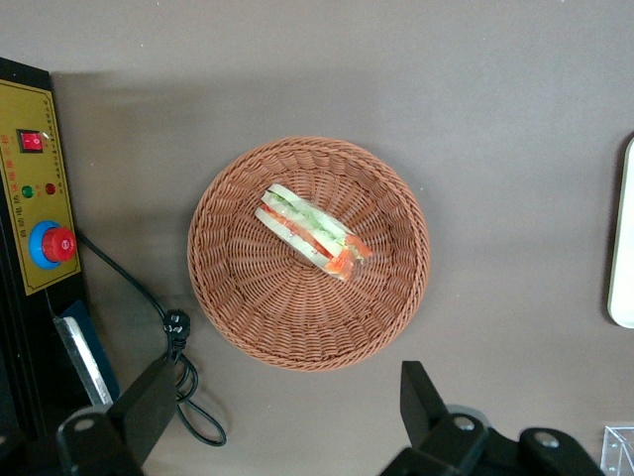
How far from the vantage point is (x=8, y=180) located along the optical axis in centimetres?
40.6

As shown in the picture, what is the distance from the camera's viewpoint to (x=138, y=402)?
0.383 feet

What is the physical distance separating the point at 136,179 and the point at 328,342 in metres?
0.336

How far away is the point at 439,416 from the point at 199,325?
0.492 metres

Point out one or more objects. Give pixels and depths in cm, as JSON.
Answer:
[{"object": "sandwich", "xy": [308, 230], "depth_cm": 41.1}, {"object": "basket", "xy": [248, 317], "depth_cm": 52.1}]

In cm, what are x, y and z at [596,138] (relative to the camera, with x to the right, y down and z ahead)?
(34.7, -13.1, 47.8)

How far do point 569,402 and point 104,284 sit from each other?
0.693 metres

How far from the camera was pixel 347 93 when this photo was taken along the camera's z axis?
47.6 cm

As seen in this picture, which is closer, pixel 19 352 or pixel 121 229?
pixel 19 352

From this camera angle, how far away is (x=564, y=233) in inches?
19.88

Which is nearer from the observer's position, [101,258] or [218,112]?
[218,112]

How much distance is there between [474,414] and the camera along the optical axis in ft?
1.864

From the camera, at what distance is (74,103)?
0.490 meters

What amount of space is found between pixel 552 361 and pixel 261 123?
521mm

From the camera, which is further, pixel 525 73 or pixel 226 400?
pixel 226 400

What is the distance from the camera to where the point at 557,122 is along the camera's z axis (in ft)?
1.560

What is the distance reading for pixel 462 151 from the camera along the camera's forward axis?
48.7 cm

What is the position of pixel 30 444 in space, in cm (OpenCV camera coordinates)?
(-7.8, 5.5, 10.4)
